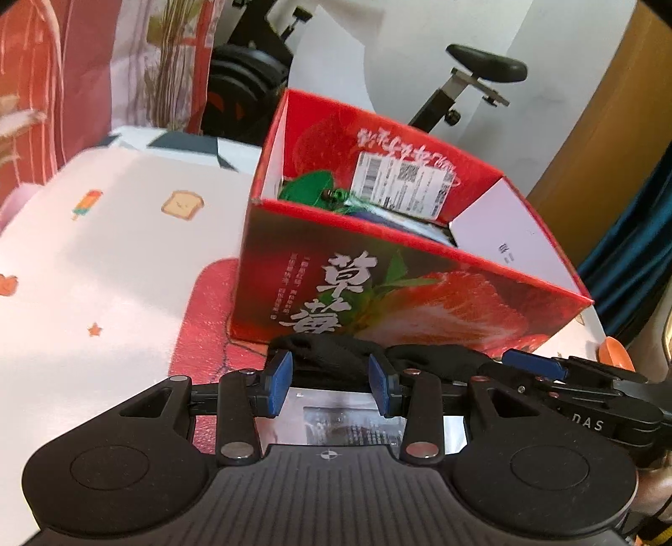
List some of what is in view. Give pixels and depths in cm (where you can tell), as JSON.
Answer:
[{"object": "black sock", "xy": [332, 357]}, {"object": "patterned cloth", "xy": [105, 252], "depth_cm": 23.6}, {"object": "red strawberry box", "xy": [412, 294], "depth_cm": 19.6}]

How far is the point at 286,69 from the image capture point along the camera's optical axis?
71.3 centimetres

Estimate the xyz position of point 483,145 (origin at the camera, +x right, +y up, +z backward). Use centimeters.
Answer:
(54.0, 48.9, -93.8)

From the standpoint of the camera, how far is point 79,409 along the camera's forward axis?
0.496ft

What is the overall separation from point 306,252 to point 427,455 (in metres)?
0.12

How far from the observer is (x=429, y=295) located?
197mm

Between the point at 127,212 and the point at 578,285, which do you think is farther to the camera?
the point at 127,212

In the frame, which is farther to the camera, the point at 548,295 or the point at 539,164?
the point at 539,164

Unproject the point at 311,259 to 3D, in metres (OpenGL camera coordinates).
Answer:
(-0.010, 0.013, -0.171)

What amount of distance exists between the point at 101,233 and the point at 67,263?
4.9 centimetres

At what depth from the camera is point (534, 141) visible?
0.68 meters

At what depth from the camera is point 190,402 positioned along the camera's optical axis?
8.5cm

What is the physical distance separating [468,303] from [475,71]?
2.689 feet

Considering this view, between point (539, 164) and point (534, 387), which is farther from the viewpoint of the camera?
point (539, 164)

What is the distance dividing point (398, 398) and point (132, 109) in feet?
1.90

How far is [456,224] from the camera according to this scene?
0.41 meters

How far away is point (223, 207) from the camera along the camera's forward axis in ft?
1.07

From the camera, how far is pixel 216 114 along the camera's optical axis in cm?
78.8
